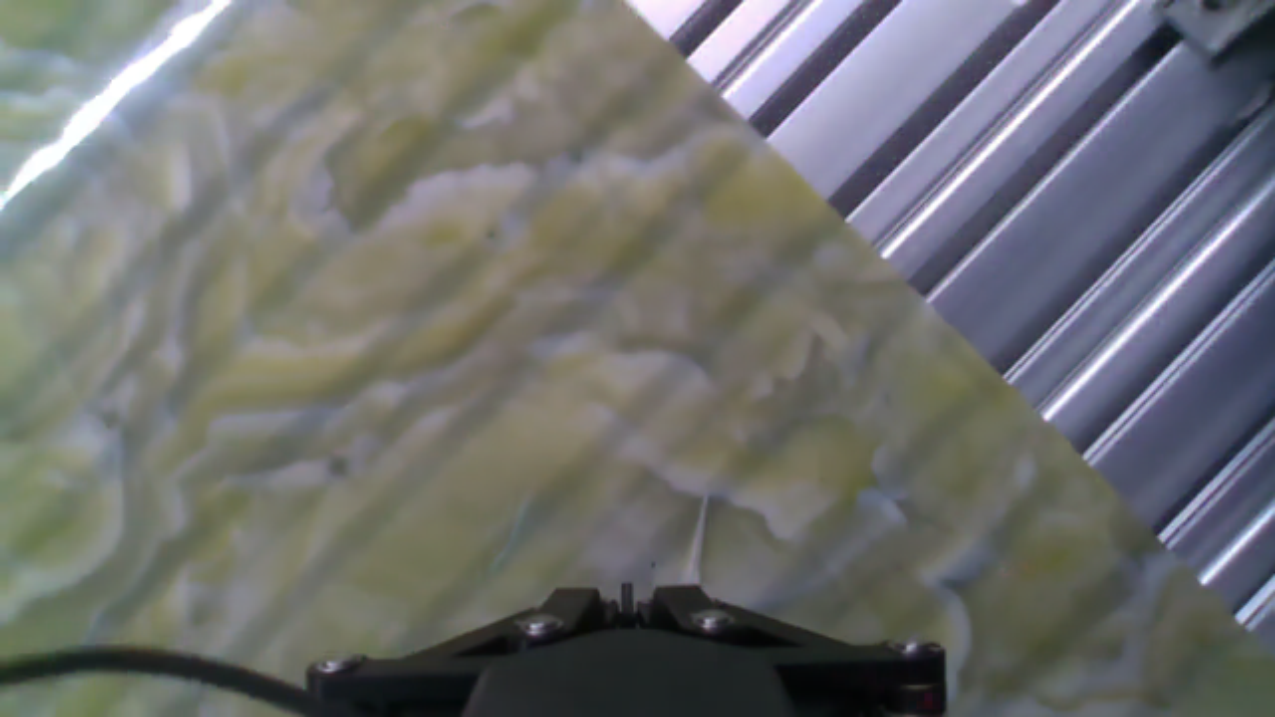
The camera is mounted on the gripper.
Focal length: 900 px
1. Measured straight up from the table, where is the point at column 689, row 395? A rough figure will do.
roughly 0 centimeters
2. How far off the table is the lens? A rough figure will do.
roughly 32 centimeters
